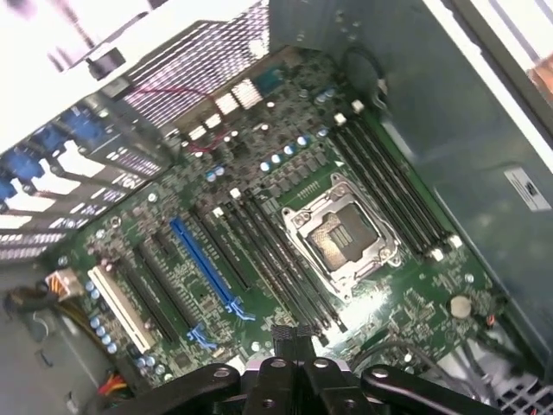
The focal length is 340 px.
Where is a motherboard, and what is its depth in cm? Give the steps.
Location: (289, 215)
Edges: (121, 370), (409, 167)
Size in pixels = √((409 - 121)² + (370 - 167)²) = 352 px
Real size ≈ 31.2 cm
Depth = focal length × real size / size in pixels = 340 × 31.2 / 352 = 30.1 cm
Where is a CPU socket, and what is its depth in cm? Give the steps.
Location: (337, 231)
Edges: (316, 199), (369, 272)
Size in pixels = √((369 - 316)² + (272 - 199)²) = 90 px
Real size ≈ 8.2 cm
Depth = focal length × real size / size in pixels = 340 × 8.2 / 90 = 31.0 cm
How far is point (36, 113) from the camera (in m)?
0.164
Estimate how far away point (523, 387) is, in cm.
30.6
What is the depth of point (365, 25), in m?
0.244
